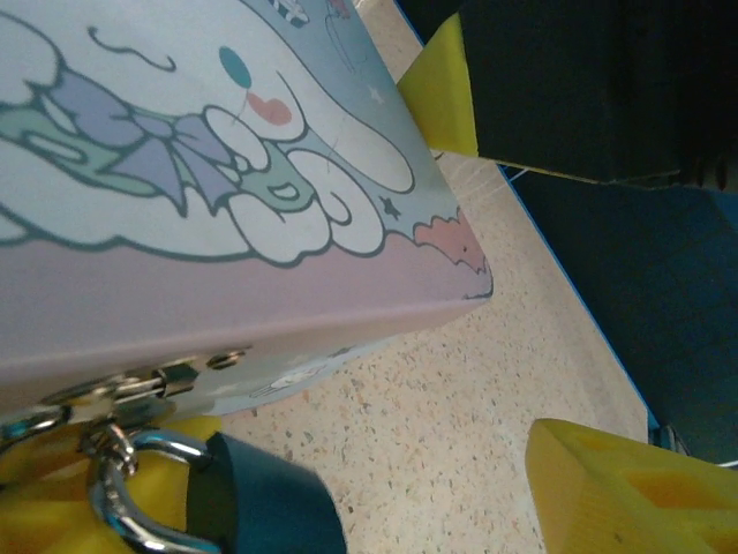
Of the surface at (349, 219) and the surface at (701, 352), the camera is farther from the surface at (701, 352).
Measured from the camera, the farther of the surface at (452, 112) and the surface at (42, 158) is the surface at (452, 112).
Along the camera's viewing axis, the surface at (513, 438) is 24.1cm out.
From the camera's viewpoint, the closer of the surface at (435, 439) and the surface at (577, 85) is the surface at (577, 85).
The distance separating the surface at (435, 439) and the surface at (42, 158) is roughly 17.8cm.
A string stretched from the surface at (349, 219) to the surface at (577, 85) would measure 6.6cm.
